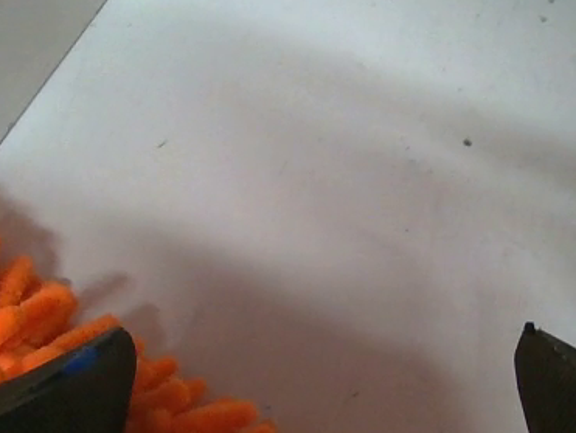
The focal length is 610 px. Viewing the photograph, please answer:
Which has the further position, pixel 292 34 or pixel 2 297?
pixel 292 34

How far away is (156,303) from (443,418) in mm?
95

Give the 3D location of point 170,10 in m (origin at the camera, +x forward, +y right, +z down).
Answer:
(0.257, -0.047, -0.083)

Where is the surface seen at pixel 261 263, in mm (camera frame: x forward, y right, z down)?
(200, -8, 15)

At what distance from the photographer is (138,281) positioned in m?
0.20

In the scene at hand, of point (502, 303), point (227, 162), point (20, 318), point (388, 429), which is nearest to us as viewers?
point (20, 318)

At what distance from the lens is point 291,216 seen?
209mm

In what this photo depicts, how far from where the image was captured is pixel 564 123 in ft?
0.76

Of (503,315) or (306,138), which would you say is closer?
(503,315)

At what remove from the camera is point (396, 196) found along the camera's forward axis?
213 millimetres

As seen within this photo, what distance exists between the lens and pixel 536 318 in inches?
7.48

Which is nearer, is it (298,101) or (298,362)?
(298,362)

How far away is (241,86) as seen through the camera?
238 millimetres

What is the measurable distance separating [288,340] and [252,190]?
0.184ft

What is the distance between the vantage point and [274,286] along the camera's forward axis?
0.641 feet

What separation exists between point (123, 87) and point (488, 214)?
14.2cm

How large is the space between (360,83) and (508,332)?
0.363ft

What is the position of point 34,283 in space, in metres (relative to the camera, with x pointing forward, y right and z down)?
(0.186, -0.076, 0.020)

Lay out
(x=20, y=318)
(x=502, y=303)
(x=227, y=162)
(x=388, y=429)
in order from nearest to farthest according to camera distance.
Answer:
(x=20, y=318)
(x=388, y=429)
(x=502, y=303)
(x=227, y=162)

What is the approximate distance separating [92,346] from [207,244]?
0.08 metres

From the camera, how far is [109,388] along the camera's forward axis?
13.3 centimetres

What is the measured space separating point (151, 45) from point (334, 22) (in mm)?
74

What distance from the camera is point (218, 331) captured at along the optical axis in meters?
0.19
